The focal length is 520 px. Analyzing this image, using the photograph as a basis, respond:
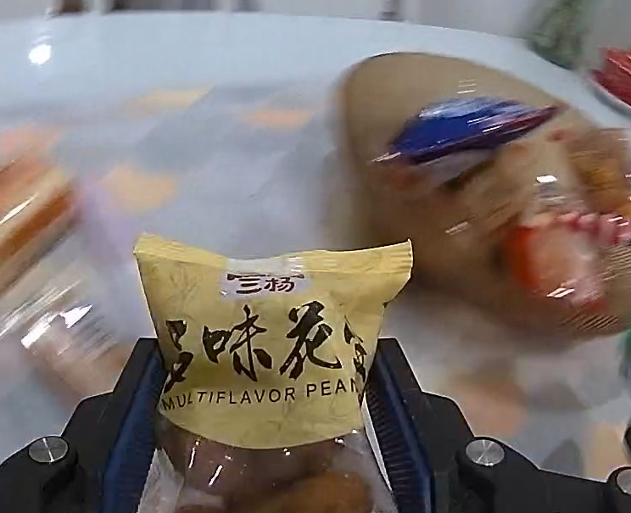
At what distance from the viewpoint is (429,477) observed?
79mm

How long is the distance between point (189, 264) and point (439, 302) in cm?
21.0

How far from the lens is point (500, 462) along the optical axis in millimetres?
79

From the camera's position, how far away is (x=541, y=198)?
0.995 feet

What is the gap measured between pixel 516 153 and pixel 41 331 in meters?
0.28

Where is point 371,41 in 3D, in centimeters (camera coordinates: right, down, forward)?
(7.2, -25.7, 59.3)

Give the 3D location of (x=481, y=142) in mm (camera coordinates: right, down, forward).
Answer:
(85, -56, 250)

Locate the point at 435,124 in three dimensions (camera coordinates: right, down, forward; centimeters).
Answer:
(6.2, -6.6, 25.6)

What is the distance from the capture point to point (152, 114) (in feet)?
1.19

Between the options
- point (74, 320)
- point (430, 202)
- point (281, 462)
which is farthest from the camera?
point (430, 202)

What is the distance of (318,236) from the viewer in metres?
0.31

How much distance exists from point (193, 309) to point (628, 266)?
28.7 cm

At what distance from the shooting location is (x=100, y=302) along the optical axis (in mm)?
239

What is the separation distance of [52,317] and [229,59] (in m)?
0.33

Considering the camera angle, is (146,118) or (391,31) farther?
(391,31)

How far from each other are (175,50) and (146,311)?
0.32m

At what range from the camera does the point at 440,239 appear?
0.24 metres

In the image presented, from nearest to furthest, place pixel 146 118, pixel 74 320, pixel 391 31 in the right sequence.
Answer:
pixel 74 320
pixel 146 118
pixel 391 31

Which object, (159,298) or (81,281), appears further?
(81,281)

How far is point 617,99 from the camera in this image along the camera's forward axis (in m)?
0.67

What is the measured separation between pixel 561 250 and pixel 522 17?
67.0 cm

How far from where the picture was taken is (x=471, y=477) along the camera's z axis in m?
0.08

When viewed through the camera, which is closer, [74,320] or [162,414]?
[162,414]
